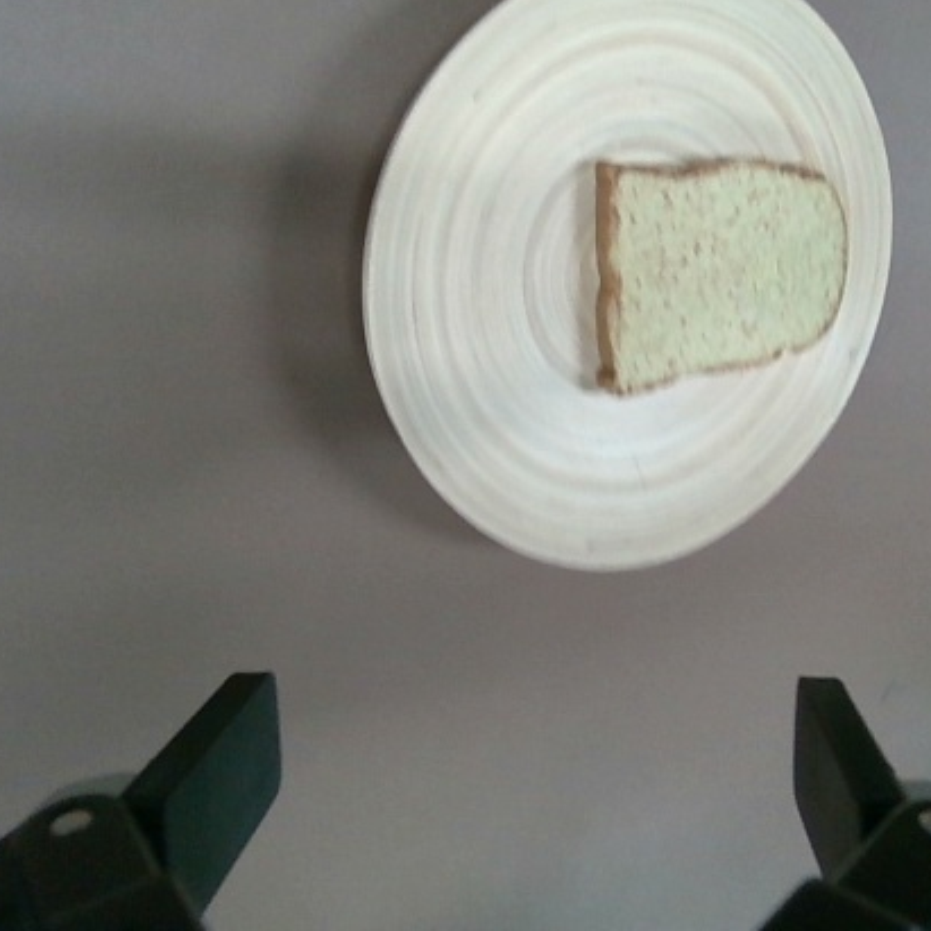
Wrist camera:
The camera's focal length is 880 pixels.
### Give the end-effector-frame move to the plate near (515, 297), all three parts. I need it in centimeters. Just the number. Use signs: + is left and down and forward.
+2.7, -8.7, +27.5

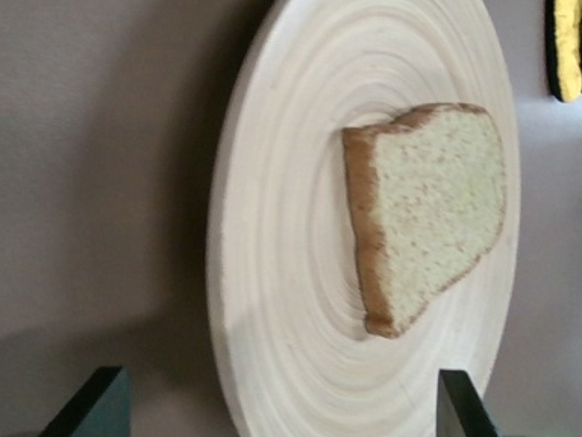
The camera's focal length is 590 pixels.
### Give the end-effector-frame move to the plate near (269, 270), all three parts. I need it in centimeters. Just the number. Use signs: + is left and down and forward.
+1.1, -1.9, +8.9

